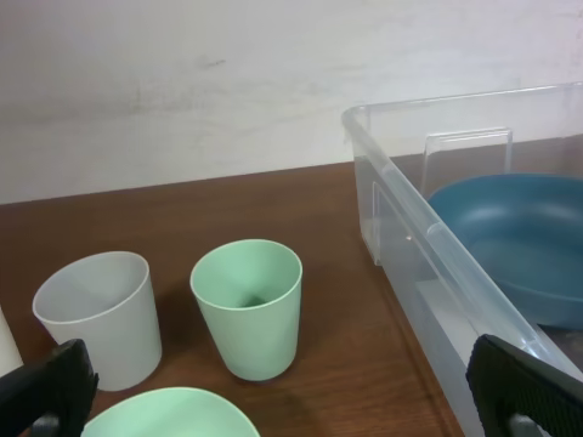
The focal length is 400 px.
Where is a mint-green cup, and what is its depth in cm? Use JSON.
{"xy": [248, 273], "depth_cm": 31.5}
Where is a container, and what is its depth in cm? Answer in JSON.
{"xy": [582, 129], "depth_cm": 41.8}
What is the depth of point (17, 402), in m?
0.07
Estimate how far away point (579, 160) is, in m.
0.42
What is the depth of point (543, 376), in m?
0.07
